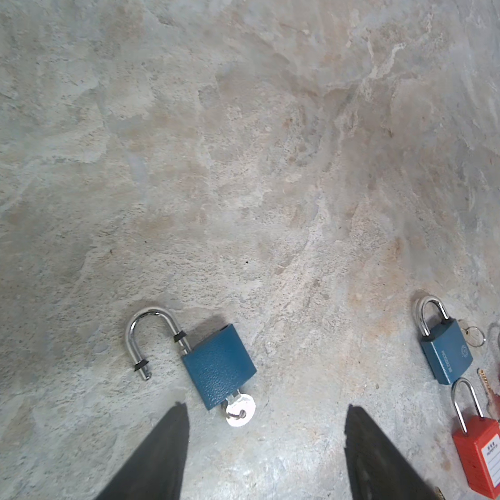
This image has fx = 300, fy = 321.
1. If you read the photo like a line of English text, does the blue metal padlock at (443,342) come after or before the middle?
After.
2. Sliding the red padlock at (479,441) straight sideways out of the frame, which way is the longer trip, left or right?
Left.
